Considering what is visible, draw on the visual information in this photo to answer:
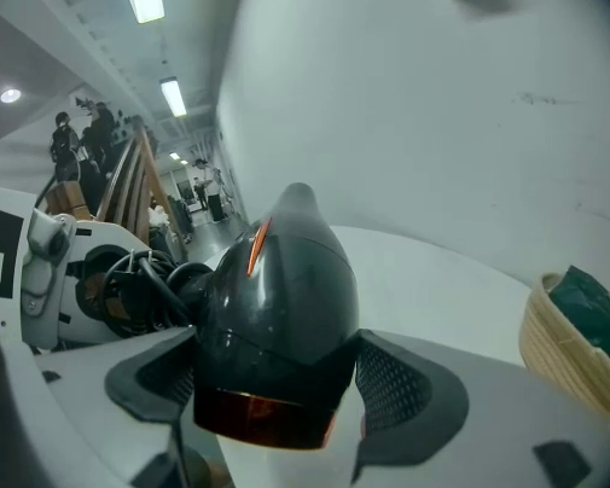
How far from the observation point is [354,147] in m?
0.539

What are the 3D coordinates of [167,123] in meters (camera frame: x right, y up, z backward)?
(-2.273, 2.097, -2.244)

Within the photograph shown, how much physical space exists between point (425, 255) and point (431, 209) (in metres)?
0.110

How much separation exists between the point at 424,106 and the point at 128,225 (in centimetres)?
204.7

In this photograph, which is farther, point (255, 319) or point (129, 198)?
point (129, 198)

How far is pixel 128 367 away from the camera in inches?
1.76

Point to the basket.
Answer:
(582, 346)

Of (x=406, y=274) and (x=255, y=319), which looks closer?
(x=255, y=319)

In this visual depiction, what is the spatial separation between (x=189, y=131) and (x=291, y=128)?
128.28 inches

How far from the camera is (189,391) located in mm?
80

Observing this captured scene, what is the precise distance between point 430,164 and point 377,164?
0.159m

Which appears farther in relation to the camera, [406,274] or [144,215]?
[144,215]

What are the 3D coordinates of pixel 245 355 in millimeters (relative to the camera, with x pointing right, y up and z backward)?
(-27, -53, -75)

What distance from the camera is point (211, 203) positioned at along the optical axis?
3244 millimetres

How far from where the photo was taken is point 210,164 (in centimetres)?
313.2

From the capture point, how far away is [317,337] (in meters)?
0.087

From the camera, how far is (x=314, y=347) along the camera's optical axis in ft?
0.278

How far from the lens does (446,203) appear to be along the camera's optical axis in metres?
0.364
